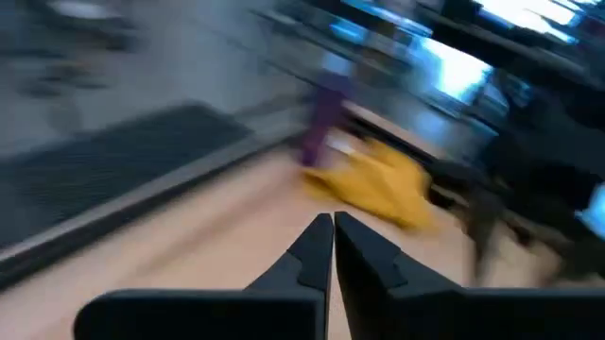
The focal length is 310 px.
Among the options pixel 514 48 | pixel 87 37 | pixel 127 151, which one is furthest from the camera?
pixel 87 37

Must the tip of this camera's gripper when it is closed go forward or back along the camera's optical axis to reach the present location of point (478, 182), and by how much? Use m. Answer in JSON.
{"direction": "forward", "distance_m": 0.158}

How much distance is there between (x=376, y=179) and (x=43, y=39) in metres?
2.635

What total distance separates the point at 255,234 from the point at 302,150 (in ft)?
0.661

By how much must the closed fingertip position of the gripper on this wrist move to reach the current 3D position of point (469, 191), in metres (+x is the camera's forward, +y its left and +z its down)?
(0.163, -0.137, -0.003)

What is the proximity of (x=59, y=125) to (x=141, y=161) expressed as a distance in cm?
122.7

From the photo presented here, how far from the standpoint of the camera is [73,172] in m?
0.570

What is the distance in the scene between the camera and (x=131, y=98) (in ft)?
6.139

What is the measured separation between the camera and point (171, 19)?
3.011 metres

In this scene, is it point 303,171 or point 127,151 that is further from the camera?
point 127,151

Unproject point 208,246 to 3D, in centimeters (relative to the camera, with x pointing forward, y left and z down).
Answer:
(36.4, 11.5, 8.8)

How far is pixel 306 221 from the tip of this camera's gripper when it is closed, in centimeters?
34.2

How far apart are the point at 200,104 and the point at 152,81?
58.02 inches

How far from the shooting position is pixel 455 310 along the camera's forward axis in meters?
0.036

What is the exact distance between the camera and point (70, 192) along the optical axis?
0.535m

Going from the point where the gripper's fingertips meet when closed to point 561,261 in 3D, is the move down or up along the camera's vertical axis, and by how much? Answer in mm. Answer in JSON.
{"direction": "down", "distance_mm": 48}

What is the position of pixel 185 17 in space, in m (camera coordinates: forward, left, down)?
(3.139, 1.234, -1.609)

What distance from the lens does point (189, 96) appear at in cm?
210.8

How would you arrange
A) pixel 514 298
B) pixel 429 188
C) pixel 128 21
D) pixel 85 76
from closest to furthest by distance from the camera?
1. pixel 514 298
2. pixel 429 188
3. pixel 85 76
4. pixel 128 21

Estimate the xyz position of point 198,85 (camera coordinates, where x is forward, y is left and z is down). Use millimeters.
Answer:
(2269, 796, -651)

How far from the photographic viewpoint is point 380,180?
1.728 feet

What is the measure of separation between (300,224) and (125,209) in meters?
0.222

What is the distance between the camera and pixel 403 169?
58.6 cm

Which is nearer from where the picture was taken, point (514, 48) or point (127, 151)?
point (127, 151)

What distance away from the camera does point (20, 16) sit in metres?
2.015

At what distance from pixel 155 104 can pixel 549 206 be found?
205.9cm

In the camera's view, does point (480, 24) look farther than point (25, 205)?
Yes
